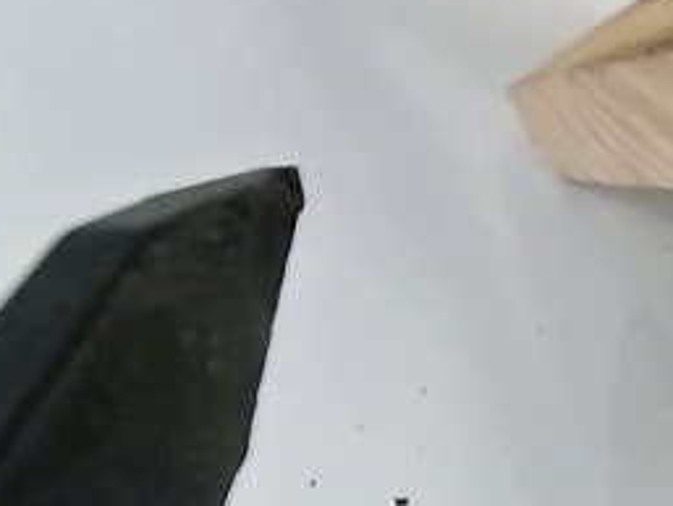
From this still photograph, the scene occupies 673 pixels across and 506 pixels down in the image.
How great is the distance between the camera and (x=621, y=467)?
0.558ft

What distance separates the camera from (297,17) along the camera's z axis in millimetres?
233

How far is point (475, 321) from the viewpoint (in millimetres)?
189

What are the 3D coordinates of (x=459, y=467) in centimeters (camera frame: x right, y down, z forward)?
(2.7, 4.7, 17.8)

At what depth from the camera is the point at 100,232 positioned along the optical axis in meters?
0.076

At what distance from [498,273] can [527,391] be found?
0.029 metres

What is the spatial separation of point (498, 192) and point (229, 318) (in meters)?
0.126

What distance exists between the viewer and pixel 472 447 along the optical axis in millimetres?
179

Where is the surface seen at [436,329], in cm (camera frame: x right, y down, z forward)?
(2.4, 1.8, 19.1)

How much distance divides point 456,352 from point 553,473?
0.034 m

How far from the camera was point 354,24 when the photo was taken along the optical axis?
228 millimetres

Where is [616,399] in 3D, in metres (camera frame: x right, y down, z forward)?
(0.063, 0.034, 0.175)

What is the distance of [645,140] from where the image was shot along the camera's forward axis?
0.138 metres

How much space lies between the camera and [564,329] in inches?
7.23

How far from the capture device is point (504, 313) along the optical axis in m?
0.188
